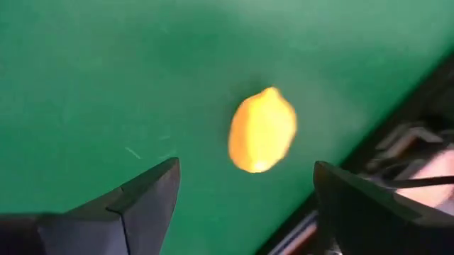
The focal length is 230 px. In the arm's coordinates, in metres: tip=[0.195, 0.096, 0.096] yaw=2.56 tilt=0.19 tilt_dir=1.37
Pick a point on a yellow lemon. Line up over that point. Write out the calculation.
Yellow lemon: at (264, 121)
Where the gripper would land: (232, 89)
Gap right in the image ≈ 0.021 m
Gap up in the image ≈ -0.014 m
Image right, in the arm's axes = (cos(yaw), sin(yaw)) = (cos(2.56), sin(2.56)) = (-0.836, 0.549)
Image up, in the arm's axes = (-sin(yaw), cos(yaw)) = (-0.549, -0.836)
Move = gap right × image right + gap up × image up = 0.021 × (-0.836, 0.549) + (-0.014) × (-0.549, -0.836) = (-0.010, 0.023) m
Target = tip + move = (0.195, 0.096) + (-0.010, 0.023) = (0.185, 0.119) m
Distance to move = √((-0.010)² + 0.023²) = 0.025 m
Lined up already (within 0.02 m)? 0.025 ≥ 0.02, so no
